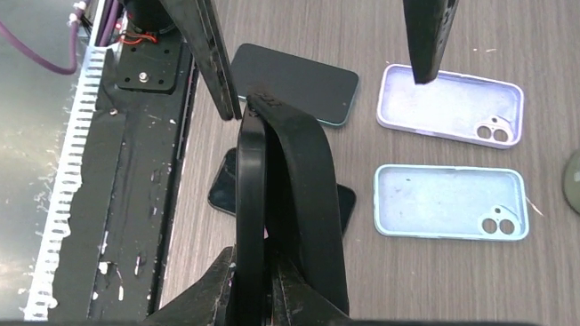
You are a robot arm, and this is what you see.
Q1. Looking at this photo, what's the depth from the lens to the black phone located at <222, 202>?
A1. 40.4 centimeters

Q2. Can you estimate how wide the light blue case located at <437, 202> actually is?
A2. 7.7 centimeters

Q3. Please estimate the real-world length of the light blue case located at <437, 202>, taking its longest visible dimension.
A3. 15.4 centimeters

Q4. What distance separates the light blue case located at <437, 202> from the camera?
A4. 39.9 centimeters

